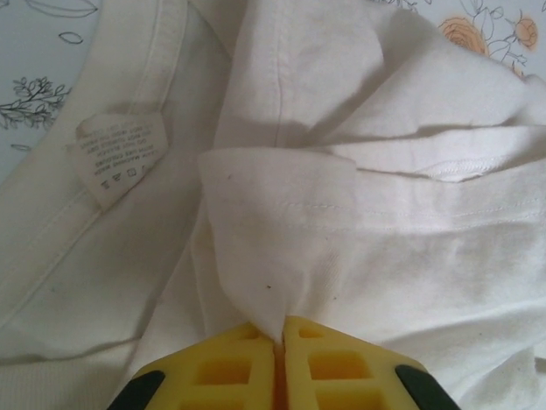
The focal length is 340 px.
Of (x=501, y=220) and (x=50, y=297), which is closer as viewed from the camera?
(x=50, y=297)

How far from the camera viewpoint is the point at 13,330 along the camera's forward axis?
0.349 ft

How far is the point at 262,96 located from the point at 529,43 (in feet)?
0.617

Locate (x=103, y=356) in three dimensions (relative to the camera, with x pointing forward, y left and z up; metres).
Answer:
(0.115, 0.058, -0.052)

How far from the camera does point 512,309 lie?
0.511 ft

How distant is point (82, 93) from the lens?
11.5 cm

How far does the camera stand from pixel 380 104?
0.406 feet

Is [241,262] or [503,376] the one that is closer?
[241,262]

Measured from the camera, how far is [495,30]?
190mm

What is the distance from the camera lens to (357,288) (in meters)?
0.122

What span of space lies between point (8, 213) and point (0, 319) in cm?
3.3

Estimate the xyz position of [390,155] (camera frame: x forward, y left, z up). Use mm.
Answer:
(129, -45, 19)

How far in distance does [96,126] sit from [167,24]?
0.051 meters

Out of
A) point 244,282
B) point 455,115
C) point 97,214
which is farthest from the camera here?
point 455,115

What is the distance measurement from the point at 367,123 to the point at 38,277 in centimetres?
12.2

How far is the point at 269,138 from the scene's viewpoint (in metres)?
0.114

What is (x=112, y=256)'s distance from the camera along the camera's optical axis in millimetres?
117
